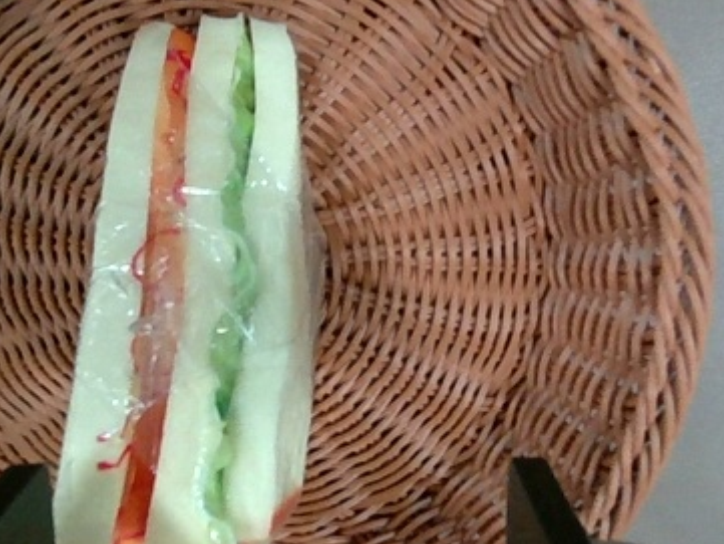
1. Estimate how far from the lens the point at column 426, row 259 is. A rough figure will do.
Roughly 26cm.
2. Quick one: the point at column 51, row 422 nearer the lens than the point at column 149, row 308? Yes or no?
No.
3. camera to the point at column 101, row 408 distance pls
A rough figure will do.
It's roughly 17cm from the lens.
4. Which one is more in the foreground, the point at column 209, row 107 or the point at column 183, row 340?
The point at column 183, row 340 is closest.
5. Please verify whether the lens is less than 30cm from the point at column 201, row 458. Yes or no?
Yes.
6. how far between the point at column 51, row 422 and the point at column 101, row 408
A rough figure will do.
I'd say 13cm.
